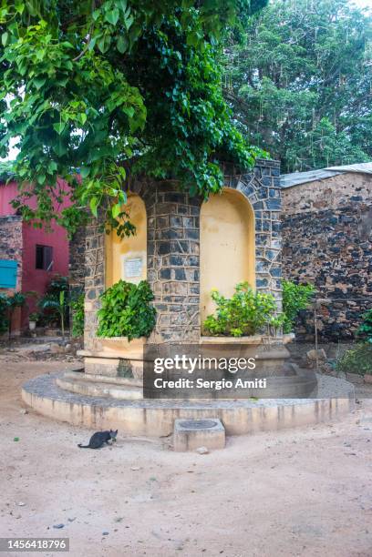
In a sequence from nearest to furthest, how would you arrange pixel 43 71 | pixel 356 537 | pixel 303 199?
1. pixel 356 537
2. pixel 43 71
3. pixel 303 199

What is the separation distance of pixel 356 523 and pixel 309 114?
14532 mm

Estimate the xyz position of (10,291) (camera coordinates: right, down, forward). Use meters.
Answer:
(-5.61, 0.42, 15.34)

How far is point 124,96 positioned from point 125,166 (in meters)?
2.47

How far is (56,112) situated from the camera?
12.6ft

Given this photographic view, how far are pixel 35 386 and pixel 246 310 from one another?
327 centimetres

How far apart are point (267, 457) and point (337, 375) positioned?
5.15 m

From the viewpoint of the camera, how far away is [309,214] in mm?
11219

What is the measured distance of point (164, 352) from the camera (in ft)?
19.9

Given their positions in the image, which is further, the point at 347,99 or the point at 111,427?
the point at 347,99

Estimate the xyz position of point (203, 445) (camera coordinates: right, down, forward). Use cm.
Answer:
(17, 163, 469)

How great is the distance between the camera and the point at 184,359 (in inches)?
237

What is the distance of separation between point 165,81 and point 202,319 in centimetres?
297

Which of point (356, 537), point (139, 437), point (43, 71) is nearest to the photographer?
point (356, 537)

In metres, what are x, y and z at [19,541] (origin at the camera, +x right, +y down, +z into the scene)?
(-1.00, 1.57, 2.87)

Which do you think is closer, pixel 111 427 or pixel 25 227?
pixel 111 427

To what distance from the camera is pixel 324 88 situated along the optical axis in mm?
15906

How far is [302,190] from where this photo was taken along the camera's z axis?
11.3 m

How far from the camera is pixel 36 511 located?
3.35m

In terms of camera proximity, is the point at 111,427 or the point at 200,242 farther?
the point at 200,242

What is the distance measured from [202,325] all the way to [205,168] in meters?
2.02

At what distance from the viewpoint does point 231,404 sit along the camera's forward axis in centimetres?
550

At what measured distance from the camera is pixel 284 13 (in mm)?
15805
